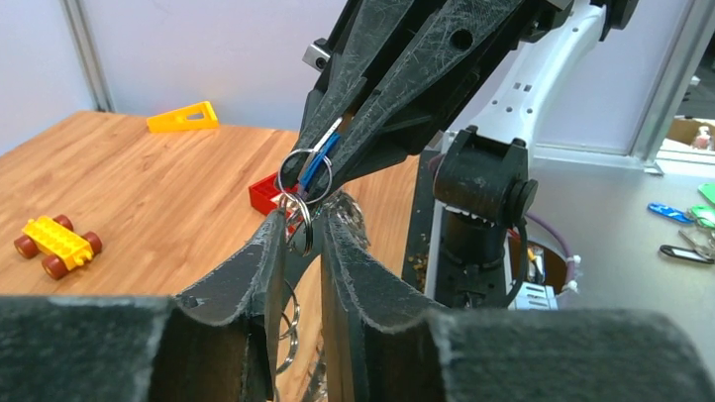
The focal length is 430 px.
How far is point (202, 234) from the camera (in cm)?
54.2
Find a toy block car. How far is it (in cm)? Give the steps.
Pixel: (70, 250)
Edges: (43, 266), (72, 226)
Apparent size = √((72 - 43)² + (266 - 226)²) = 49 px
Real size ≈ 5.7 cm
Distance from the camera = focal length · real size / apparent size = 430 · 5.7 / 49 = 50.0 cm
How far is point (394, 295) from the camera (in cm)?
7.8
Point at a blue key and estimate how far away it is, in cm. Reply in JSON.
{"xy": [671, 213], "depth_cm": 53.4}
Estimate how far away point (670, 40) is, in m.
0.578
